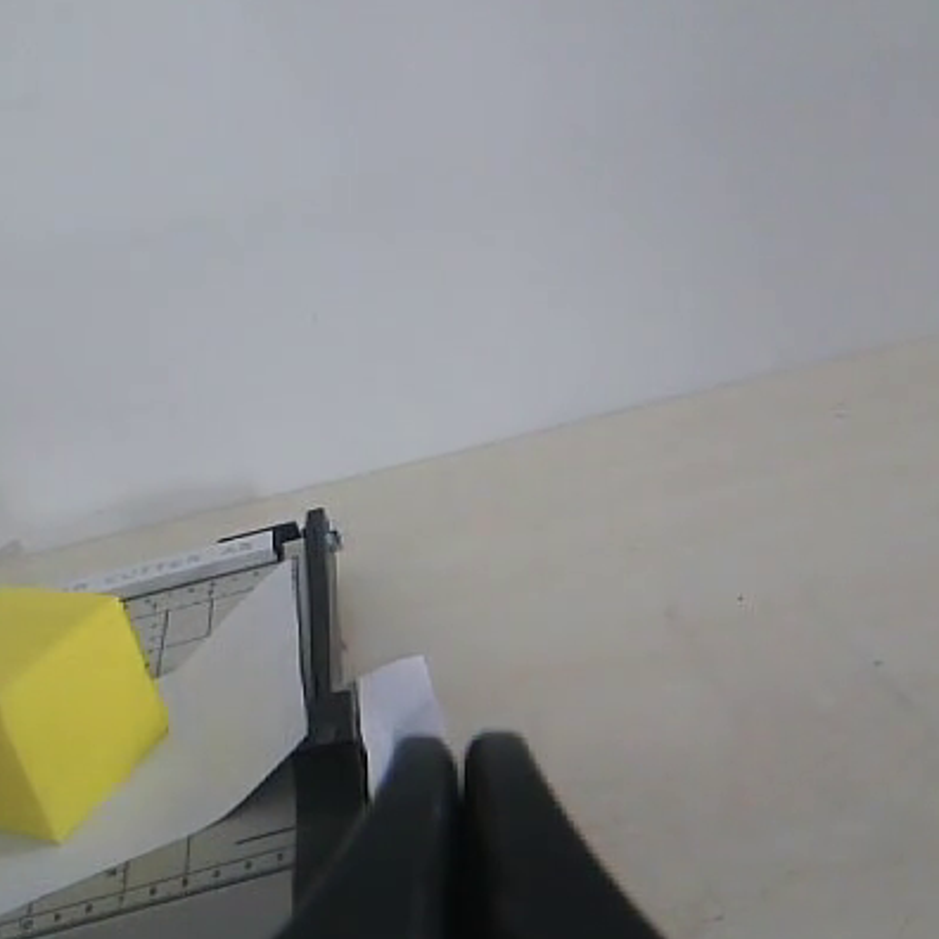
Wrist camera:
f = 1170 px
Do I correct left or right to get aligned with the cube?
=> left
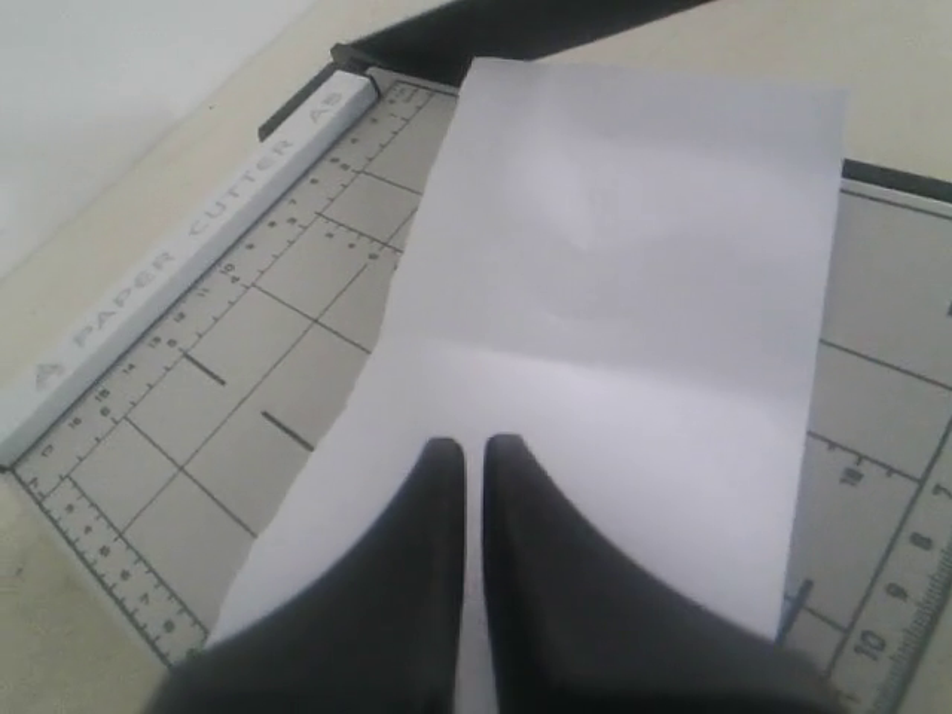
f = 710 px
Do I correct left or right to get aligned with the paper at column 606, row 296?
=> right
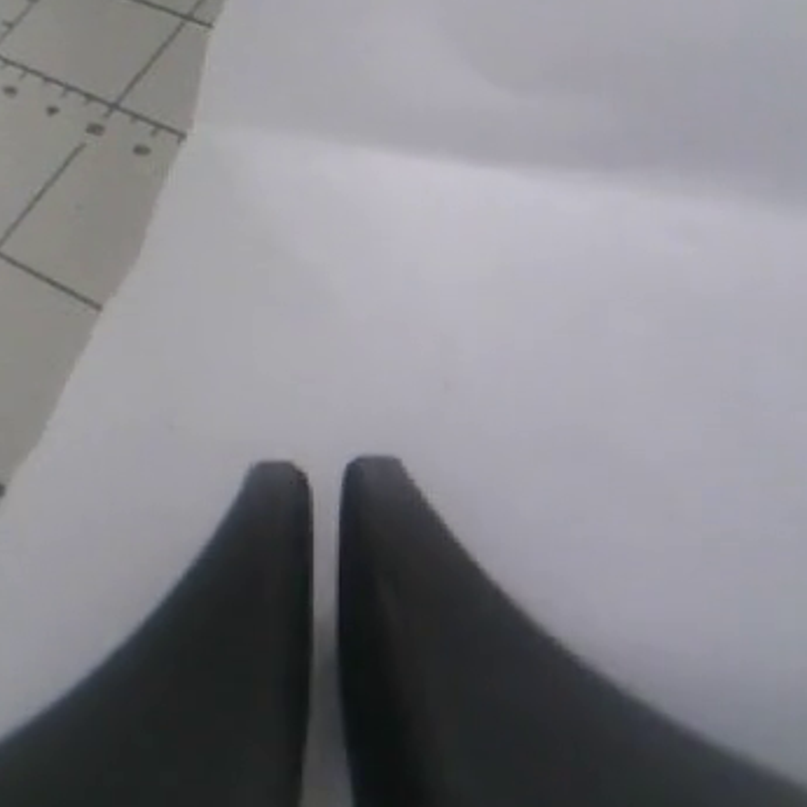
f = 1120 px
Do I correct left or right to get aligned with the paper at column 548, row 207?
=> right
